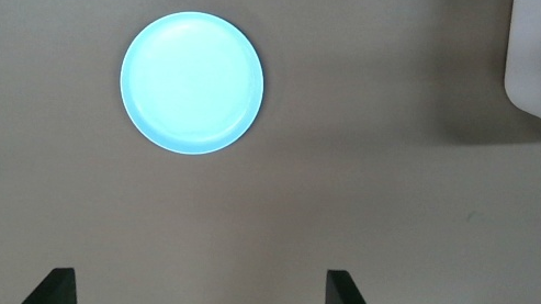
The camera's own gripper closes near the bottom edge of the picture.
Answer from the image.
If I'm looking through this camera, how far away is the blue plate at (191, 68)?
Options: 277 mm | 561 mm
=> 561 mm
Tell me how to nudge the arm so it's aiming right at the blue plate.
Options: 38 mm left / 112 mm down | 38 mm right / 112 mm up | 38 mm left / 112 mm up | 38 mm right / 112 mm down
=> 38 mm left / 112 mm up
